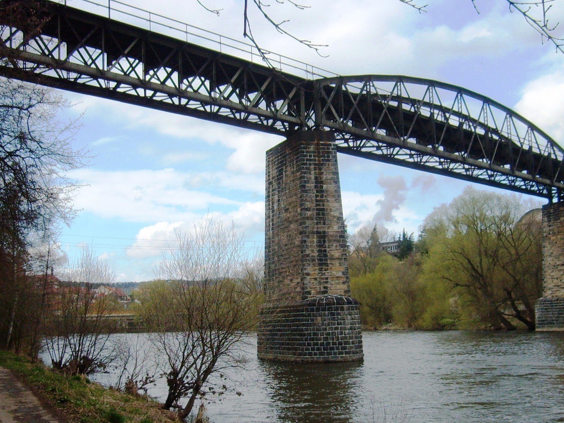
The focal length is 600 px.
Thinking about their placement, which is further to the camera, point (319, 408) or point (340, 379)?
point (340, 379)

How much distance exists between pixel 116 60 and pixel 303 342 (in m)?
14.3

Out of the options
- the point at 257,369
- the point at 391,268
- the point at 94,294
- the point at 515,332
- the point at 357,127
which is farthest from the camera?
the point at 391,268

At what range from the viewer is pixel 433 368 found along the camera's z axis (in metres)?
23.9

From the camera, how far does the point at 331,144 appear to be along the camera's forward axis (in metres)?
29.0

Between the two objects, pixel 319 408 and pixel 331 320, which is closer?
pixel 319 408

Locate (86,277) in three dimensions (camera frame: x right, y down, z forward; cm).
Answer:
(-666, 224, 2029)

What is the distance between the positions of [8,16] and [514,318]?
54005 mm

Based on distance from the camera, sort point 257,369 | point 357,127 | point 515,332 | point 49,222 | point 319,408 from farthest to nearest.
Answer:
point 515,332, point 357,127, point 257,369, point 319,408, point 49,222

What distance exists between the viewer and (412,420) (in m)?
13.1

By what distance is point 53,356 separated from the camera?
71.5 feet

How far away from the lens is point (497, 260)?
54.6 m

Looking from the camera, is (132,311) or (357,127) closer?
(132,311)

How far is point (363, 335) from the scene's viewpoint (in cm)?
5562

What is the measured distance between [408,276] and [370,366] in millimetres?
39651

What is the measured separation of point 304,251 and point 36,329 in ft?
39.5

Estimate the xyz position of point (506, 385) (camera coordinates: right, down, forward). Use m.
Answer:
(6.95, 5.40, 18.16)

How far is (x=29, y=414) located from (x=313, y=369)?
14535 mm

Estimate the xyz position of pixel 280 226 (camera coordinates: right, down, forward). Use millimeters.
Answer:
(-91, 765, 29596)

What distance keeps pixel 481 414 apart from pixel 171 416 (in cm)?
719

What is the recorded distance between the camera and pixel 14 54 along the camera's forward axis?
9.81 meters

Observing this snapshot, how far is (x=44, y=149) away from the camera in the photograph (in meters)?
10.5

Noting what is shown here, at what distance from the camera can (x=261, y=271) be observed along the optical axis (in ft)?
106
